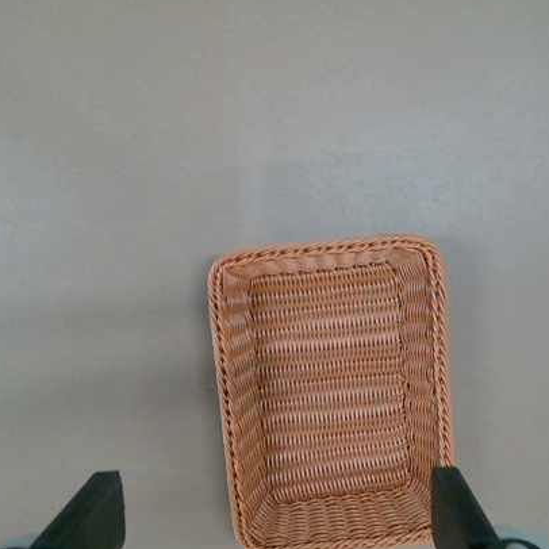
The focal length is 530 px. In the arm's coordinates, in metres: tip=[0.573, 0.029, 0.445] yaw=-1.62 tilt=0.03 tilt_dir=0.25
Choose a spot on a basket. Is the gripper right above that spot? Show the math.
Basket: pixel (329, 329)
Spot straight below the gripper: (303, 306)
Gap right in the image ≈ 0.029 m
Gap up in the image ≈ -0.028 m
Image right, in the arm's axes = (cos(yaw), sin(yaw)) = (cos(-1.62), sin(-1.62)) = (-0.049, -0.999)
Image up, in the arm's axes = (-sin(yaw), cos(yaw)) = (0.999, -0.049)
Move = gap right × image right + gap up × image up = 0.029 × (-0.049, -0.999) + (-0.028) × (0.999, -0.049) = (-0.029, -0.028) m
Goal = tip + move = (0.573, 0.029) + (-0.029, -0.028) = (0.544, 0.001) m
Length of the move = √((-0.029)² + (-0.028)²) = 0.040 m
Lined up (within 0.02 m)? 0.040 ≥ 0.02, so no
